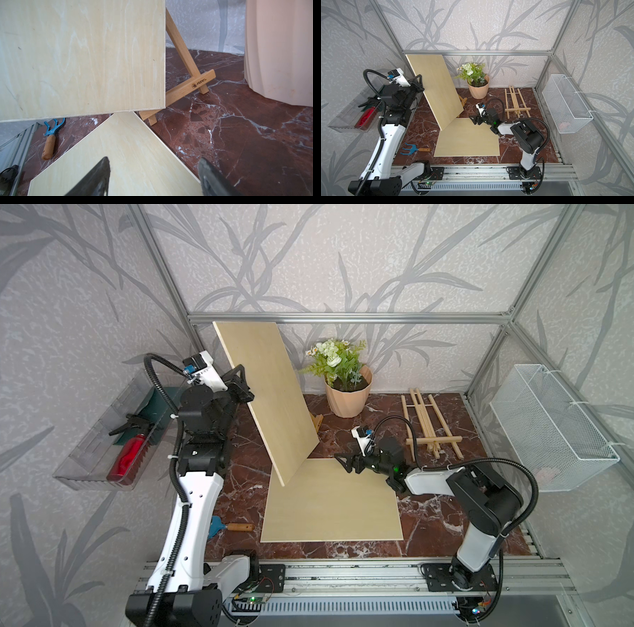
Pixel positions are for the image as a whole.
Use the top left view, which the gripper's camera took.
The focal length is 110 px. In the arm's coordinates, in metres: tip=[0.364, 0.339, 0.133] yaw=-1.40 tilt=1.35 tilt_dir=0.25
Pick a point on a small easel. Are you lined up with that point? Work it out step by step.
Small easel: pixel (185, 87)
Spot straight below the gripper: (179, 195)
Gap right in the image ~ 0.056 m
Gap up in the image ~ 0.164 m
Image right, in the arm's axes = (cos(yaw), sin(yaw)) = (cos(-1.40), sin(-1.40)) = (0.170, -0.985)
Image up, in the arm's axes = (-sin(yaw), cos(yaw)) = (0.985, 0.170)
Move = gap right * image right + gap up * image up = 0.056 * (0.170, -0.985) + 0.164 * (0.985, 0.170) = (0.171, -0.027) m
Target = tip + move = (0.364, 0.339) + (0.171, -0.027) = (0.535, 0.312) m
Length of the move = sqrt(0.171**2 + (-0.027)**2) = 0.173 m
Lined up (within 0.02 m)? 0.173 >= 0.02, so no
